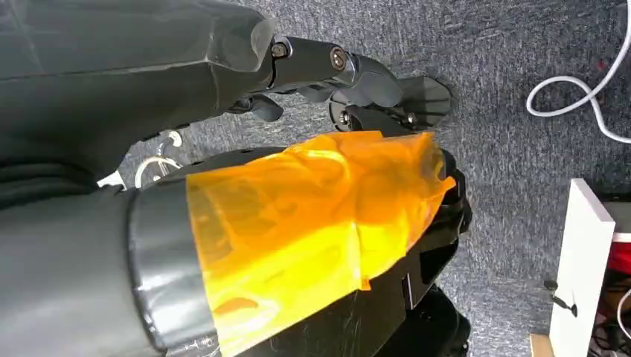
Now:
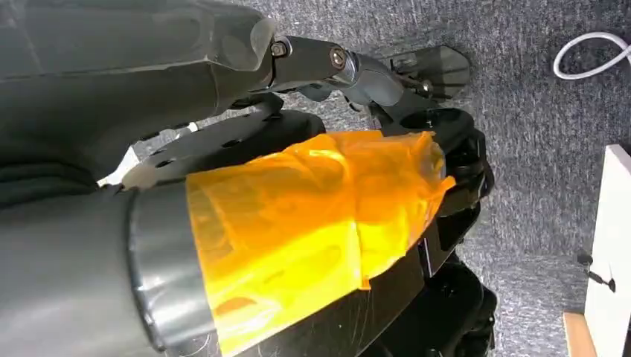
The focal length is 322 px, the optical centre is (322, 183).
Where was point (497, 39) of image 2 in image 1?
[476, 74]
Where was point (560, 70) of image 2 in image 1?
[532, 107]
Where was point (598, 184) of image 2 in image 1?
[564, 213]
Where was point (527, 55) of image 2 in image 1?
[503, 91]
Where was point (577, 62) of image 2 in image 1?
[548, 102]
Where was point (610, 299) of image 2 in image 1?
[573, 322]
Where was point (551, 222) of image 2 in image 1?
[521, 248]
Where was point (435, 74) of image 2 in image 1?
[418, 102]
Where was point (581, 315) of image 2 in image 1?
[546, 337]
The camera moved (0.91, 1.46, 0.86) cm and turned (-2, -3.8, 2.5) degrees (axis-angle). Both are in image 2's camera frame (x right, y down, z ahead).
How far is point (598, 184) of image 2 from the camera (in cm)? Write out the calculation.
In image 1: (564, 213)
Lens distortion: small
Without the rotation = (564, 213) rotated by (2, 3.8, -2.5) degrees = (600, 191)
Parallax in y = 191 - 184 = 7 px, too small to triangulate
Estimated depth ≈ 53.0 cm
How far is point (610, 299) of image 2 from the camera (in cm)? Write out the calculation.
In image 1: (573, 322)
Lens distortion: small
Without the rotation = (573, 322) rotated by (2, 3.8, -2.5) degrees = (611, 304)
Parallax in y = 304 - 299 = 5 px, too small to triangulate
Estimated depth ≈ 52.6 cm
